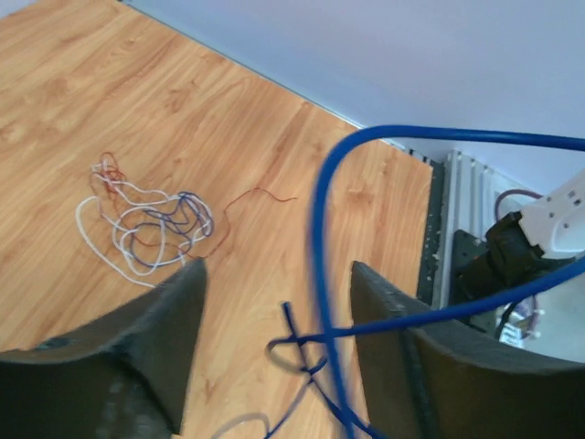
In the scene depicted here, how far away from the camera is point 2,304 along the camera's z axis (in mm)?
357

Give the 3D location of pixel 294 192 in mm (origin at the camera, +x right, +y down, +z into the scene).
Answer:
(3, -38, 569)

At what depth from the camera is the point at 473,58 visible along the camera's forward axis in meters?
0.655

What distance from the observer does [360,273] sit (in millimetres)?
130

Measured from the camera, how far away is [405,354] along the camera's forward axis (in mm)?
84

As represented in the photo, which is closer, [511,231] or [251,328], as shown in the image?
[251,328]

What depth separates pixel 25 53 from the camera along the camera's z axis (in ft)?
1.764

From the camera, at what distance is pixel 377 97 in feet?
2.478

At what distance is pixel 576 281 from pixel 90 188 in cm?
76.4

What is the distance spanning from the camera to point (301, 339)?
43.4cm

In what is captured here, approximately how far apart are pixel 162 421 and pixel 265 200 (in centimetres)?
45.6

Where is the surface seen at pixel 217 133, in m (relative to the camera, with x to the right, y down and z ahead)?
(-0.112, -0.127, 0.582)

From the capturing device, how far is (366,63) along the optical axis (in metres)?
0.716

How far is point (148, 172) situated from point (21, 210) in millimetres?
147

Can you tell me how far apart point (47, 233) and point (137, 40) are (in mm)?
383

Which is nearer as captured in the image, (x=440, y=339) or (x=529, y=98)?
(x=440, y=339)

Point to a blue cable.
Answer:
(318, 247)
